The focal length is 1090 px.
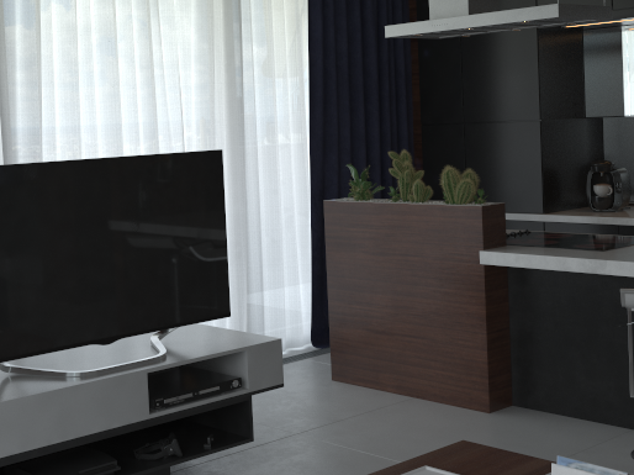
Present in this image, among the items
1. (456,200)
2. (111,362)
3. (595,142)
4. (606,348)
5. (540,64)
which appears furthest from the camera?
(595,142)

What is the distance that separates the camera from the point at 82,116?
220 inches

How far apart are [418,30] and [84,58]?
1.72m

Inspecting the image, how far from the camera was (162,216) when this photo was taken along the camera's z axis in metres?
4.31

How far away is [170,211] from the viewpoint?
4338 millimetres

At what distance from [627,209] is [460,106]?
119cm

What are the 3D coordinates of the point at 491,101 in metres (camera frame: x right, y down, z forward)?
(1.08, -0.84, 6.79)

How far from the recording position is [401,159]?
5.49m

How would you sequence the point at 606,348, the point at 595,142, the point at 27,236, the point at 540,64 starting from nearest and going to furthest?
the point at 27,236, the point at 606,348, the point at 540,64, the point at 595,142

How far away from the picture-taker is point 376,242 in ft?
18.1

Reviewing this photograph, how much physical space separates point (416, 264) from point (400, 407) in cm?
69

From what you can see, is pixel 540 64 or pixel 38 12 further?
pixel 540 64

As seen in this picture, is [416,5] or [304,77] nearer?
[304,77]

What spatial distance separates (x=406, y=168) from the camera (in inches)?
213

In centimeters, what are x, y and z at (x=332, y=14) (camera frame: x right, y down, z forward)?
(9, -137, 665)

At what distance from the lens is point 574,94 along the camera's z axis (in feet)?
22.3

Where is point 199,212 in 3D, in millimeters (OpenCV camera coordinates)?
(-483, -102, 4442)

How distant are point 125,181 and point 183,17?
80.5 inches

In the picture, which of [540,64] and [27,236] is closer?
[27,236]

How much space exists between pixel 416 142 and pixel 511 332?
2.34 meters

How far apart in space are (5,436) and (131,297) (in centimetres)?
79

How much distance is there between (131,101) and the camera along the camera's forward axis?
5757 millimetres

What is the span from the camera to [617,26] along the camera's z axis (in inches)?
262
